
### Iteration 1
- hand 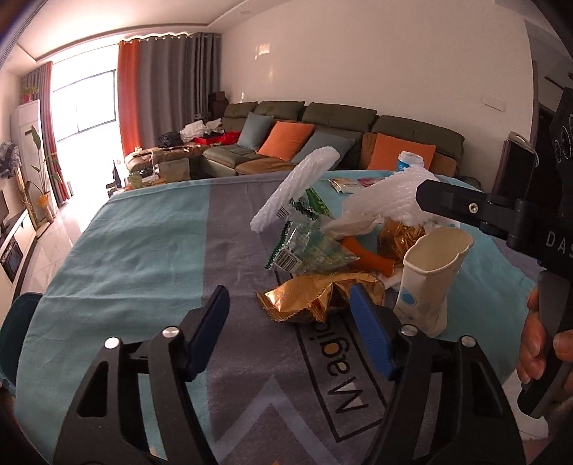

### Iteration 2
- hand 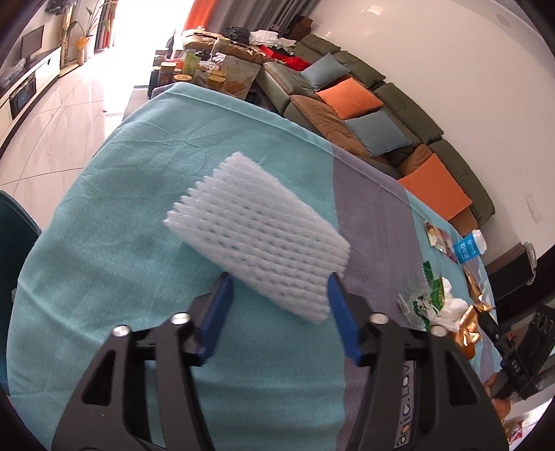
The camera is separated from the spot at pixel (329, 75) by 60 in.
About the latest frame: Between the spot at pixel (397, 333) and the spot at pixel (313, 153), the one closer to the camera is the spot at pixel (397, 333).
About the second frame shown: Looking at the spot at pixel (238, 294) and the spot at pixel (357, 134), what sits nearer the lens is the spot at pixel (238, 294).
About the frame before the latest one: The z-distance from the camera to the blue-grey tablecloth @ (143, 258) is 8 in.
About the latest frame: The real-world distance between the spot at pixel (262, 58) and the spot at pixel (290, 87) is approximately 25 in.
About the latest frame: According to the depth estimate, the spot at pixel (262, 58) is 63 in from the camera.
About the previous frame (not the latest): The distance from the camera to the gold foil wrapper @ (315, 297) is 6 in.
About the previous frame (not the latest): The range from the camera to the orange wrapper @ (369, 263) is 8 in.
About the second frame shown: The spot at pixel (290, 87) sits 55 in from the camera.
